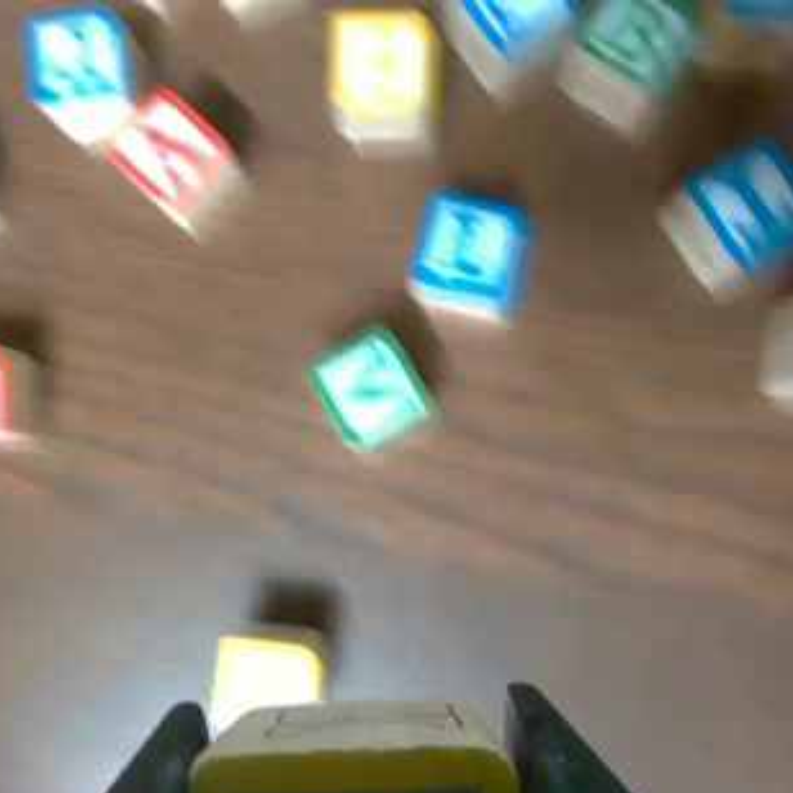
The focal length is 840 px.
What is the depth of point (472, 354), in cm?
29.1
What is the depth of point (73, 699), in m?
0.303
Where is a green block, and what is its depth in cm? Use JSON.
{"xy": [369, 384], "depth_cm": 26.5}
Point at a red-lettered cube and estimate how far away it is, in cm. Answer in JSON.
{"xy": [173, 155], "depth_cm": 27.3}
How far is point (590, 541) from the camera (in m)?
0.286
